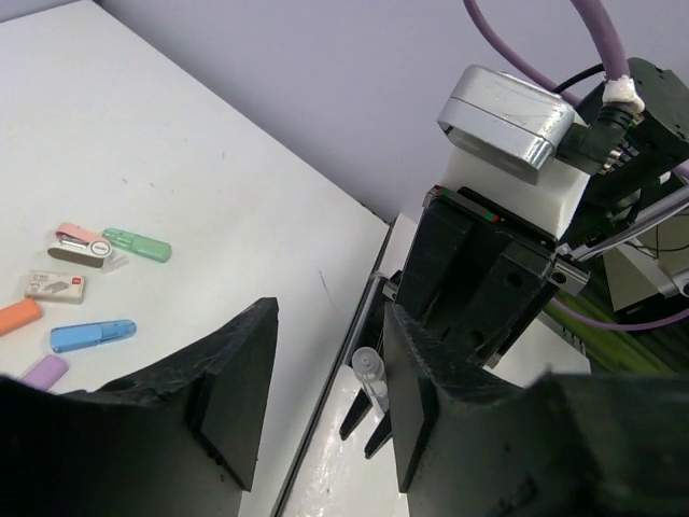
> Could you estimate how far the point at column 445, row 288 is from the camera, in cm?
That's 21.6 centimeters.
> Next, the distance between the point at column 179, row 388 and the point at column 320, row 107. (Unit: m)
It's about 0.794 meters.
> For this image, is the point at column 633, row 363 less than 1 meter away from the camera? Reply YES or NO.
NO.
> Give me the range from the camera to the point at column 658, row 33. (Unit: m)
It's roughly 0.554 meters from the lens.
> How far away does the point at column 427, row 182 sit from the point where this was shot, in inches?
Roughly 32.9 inches.
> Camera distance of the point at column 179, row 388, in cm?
Roughly 7.1 centimeters.
